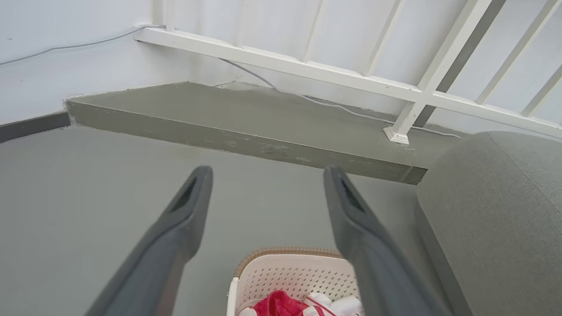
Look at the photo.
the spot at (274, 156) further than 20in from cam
Yes
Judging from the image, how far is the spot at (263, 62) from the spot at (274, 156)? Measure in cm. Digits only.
27.2
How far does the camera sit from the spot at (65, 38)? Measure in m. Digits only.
0.606
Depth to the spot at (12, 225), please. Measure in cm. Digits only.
49.0
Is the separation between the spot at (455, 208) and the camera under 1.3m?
Yes
